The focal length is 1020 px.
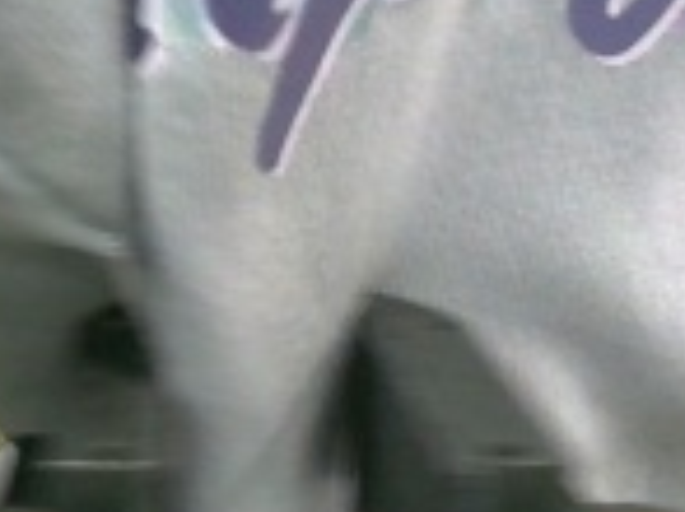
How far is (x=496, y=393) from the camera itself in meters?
0.086

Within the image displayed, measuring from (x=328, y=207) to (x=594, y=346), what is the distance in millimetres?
41

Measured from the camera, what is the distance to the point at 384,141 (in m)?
0.092

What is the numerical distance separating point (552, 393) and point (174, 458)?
0.047 metres

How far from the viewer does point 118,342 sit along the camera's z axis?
0.279 feet

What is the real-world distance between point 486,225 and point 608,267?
16mm

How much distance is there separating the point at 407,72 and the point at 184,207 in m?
0.034

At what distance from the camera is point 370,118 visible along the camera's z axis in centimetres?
9.5

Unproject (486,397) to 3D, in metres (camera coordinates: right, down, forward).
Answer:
(0.011, 0.012, 0.086)

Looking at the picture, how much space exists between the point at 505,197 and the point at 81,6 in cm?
4.8

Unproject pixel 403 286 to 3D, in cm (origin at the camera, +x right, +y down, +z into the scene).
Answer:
(0.5, 0.3, 10.2)

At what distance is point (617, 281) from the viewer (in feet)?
0.370

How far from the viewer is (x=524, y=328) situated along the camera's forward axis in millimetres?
110

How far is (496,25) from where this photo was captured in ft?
0.323

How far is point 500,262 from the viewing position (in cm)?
10.5

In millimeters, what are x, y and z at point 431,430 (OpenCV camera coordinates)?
(7, 14, 80)

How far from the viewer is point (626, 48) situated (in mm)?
106
